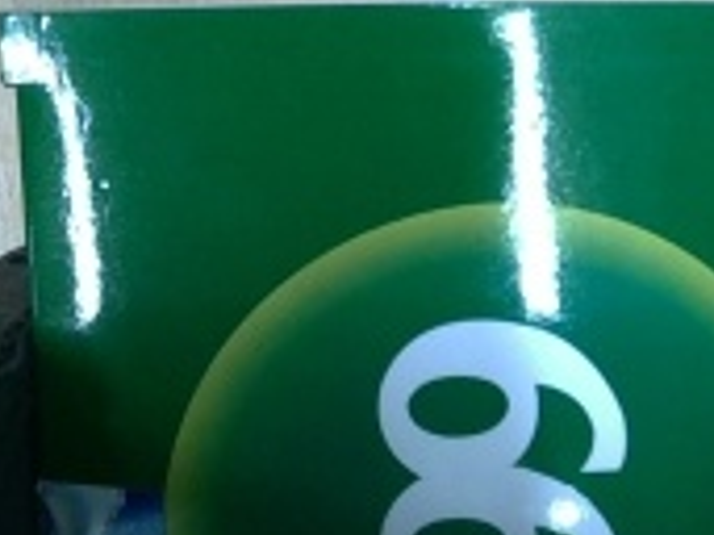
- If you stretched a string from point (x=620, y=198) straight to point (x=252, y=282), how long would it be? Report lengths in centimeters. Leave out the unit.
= 3.0
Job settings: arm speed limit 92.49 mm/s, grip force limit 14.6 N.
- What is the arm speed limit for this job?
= The arm speed limit is 92.49 mm/s.
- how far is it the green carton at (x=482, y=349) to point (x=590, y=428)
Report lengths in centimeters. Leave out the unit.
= 1.1
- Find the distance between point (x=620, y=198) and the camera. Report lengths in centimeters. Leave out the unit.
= 7.1
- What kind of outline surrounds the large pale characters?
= A yellow-green ring that fades softly inward surrounds them.
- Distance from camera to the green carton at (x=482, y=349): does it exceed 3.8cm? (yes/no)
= Yes
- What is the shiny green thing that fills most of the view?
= It looks like a glossy printed package or box.
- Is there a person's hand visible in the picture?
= No, there isn't.
